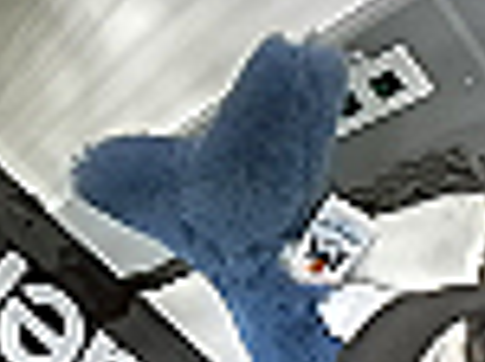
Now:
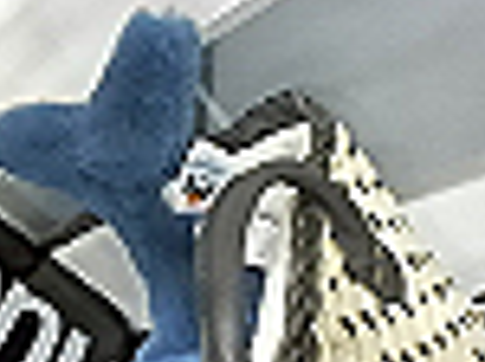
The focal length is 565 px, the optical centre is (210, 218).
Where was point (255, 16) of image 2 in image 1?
[387, 11]
